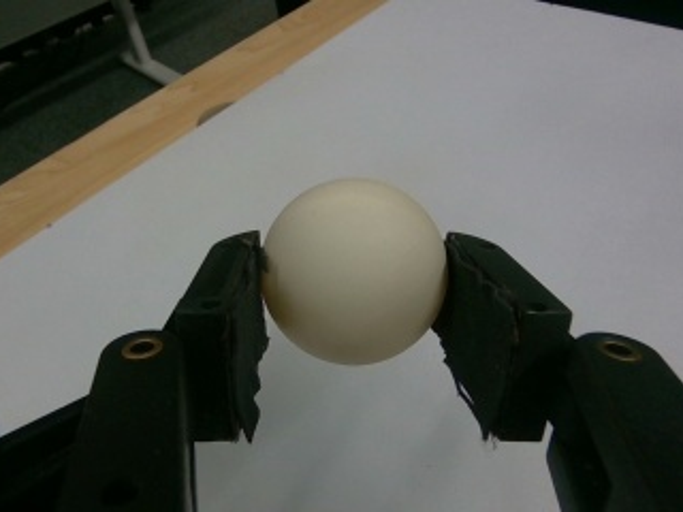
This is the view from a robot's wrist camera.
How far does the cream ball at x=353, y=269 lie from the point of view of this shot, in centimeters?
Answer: 7.3 centimeters
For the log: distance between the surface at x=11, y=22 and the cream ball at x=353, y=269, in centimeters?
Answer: 171.1 centimeters
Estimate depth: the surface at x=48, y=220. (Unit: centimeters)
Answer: 29.5 centimeters
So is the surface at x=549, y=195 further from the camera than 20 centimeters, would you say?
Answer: yes
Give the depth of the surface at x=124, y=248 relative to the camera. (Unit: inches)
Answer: 9.7 inches
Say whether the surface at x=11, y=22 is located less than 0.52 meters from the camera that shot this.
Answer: no
